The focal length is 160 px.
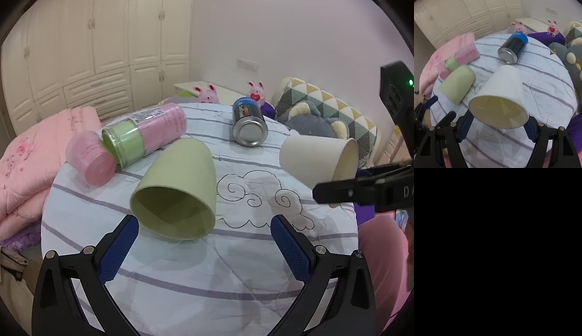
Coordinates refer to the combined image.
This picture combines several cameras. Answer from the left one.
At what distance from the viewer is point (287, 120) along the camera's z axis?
763mm

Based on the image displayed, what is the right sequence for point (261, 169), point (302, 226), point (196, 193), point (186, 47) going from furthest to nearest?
point (186, 47) → point (261, 169) → point (302, 226) → point (196, 193)

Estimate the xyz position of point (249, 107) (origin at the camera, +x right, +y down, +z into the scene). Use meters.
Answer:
(0.087, -0.120, 0.279)

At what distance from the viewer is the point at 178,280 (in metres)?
0.12

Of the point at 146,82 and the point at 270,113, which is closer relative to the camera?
the point at 270,113

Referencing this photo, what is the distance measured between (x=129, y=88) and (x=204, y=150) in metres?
1.85

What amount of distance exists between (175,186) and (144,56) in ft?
6.37

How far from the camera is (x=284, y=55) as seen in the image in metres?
0.84

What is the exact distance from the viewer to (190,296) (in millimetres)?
109

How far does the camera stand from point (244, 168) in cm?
24.0

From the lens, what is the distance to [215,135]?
30.4 cm

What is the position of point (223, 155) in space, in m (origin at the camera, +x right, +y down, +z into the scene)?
(0.032, -0.025, 0.261)

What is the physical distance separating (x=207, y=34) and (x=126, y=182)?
1.88 metres

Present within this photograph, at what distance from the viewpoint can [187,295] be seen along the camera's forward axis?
11.0cm

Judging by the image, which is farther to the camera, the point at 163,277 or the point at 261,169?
the point at 261,169

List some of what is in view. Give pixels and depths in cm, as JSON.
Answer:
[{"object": "pink jar", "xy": [91, 157], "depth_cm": 16.8}, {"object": "green cup", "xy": [178, 186], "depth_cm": 11.3}, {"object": "pink-and-green canister", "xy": [147, 134], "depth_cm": 21.7}, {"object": "tin can", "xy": [248, 124], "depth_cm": 25.4}]

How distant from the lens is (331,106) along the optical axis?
634 millimetres

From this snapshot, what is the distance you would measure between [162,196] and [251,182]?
0.406 feet
